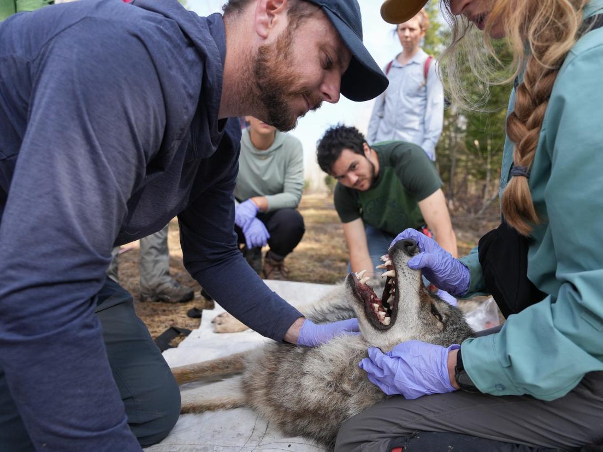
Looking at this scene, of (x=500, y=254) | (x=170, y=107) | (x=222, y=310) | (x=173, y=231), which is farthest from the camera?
(x=173, y=231)

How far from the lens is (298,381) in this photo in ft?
7.76

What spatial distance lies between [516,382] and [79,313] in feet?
4.43

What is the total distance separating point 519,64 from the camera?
5.14 ft

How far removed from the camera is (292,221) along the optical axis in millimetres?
5115

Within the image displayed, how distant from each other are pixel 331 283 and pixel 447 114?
5394mm

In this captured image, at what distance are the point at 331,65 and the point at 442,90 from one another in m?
3.48

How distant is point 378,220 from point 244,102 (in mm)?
3036

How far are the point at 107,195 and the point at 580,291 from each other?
4.54ft

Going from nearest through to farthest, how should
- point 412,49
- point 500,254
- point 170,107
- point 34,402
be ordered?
point 34,402 → point 170,107 → point 500,254 → point 412,49

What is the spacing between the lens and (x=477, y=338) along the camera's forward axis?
1.66 meters

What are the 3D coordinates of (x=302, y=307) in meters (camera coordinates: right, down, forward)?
(0.01, 0.68, 3.83)

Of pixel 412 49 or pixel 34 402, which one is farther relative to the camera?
pixel 412 49

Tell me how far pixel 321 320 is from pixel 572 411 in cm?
160

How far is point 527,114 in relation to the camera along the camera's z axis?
62.5 inches

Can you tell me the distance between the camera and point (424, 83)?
16.6ft

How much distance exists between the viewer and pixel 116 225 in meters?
1.36

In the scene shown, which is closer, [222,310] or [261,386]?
[261,386]

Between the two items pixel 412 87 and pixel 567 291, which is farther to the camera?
pixel 412 87

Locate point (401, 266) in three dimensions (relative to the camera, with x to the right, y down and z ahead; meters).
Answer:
(0.48, 0.19, 2.19)

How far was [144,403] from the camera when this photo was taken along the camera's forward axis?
7.47 ft

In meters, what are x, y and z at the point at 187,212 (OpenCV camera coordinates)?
(-0.59, -0.07, 2.41)

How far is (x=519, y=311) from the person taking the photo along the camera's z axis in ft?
6.15
